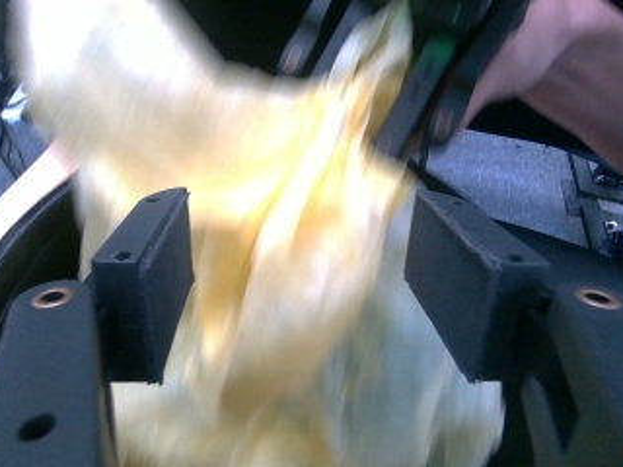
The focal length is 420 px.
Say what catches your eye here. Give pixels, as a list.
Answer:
- blurred bag (283, 195)

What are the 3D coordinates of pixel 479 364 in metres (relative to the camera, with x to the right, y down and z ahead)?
(0.032, 0.026, 0.085)

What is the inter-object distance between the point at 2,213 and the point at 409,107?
0.556 meters

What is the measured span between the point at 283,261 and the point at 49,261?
12.9 centimetres

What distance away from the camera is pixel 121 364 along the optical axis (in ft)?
0.261

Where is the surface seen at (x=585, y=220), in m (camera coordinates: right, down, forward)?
(0.995, -0.046, 1.625)

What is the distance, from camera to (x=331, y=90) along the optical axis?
160mm

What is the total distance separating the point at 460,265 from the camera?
9.0 cm

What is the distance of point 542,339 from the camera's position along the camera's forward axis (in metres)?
0.076

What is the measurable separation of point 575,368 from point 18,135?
1.853 meters

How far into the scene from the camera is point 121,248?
7.9cm

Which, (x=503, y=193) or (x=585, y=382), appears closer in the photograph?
(x=585, y=382)

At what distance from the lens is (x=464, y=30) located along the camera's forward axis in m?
0.152

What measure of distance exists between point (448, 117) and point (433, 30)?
3.2 centimetres

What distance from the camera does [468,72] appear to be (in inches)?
6.07

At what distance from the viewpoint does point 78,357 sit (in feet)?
0.189

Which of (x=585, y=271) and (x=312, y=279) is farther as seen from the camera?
(x=585, y=271)

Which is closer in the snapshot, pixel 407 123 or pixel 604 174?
pixel 407 123
